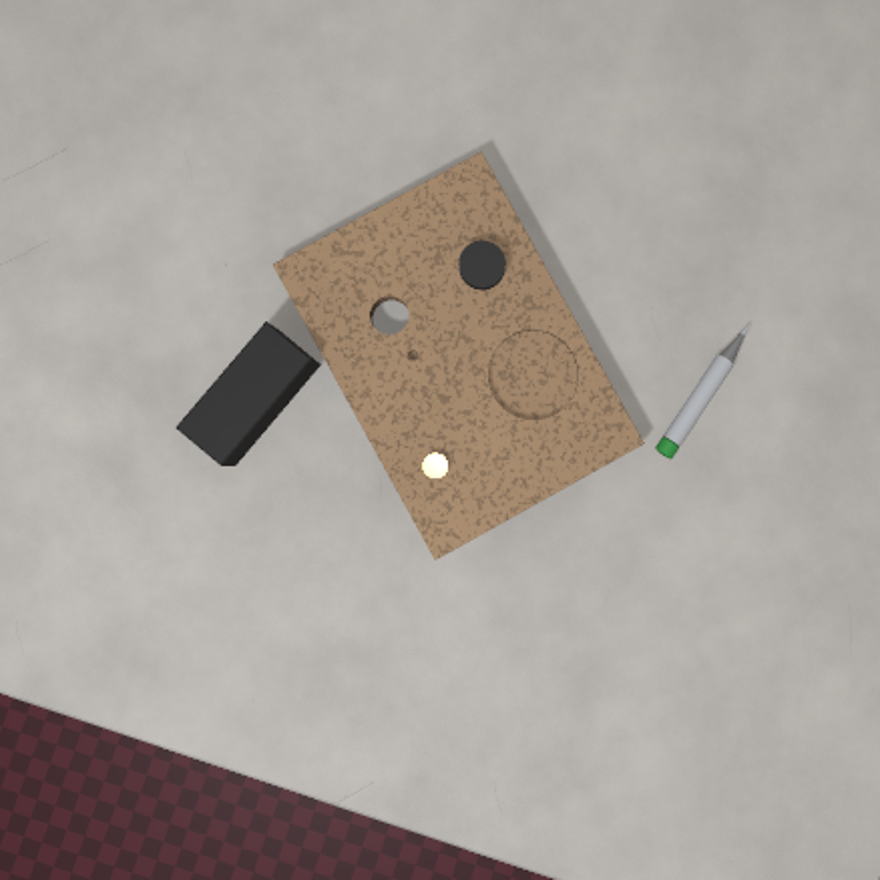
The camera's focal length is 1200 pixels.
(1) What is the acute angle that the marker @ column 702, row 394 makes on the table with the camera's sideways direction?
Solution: about 56 deg
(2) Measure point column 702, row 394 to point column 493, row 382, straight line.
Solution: about 12.5 centimeters
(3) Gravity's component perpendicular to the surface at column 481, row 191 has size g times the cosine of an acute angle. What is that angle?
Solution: about 0 deg
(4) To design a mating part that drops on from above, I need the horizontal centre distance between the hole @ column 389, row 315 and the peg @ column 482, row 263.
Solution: about 6.2 centimeters
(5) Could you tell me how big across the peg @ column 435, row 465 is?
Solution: about 1.5 centimeters
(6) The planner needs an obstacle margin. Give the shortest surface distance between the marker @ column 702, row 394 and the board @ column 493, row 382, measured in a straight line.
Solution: about 0.9 centimeters
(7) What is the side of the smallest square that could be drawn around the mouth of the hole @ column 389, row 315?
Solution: about 2.3 centimeters
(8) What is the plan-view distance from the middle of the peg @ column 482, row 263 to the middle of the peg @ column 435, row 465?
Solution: about 12.0 centimeters
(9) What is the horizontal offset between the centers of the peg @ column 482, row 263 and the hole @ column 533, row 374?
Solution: about 7.1 centimeters
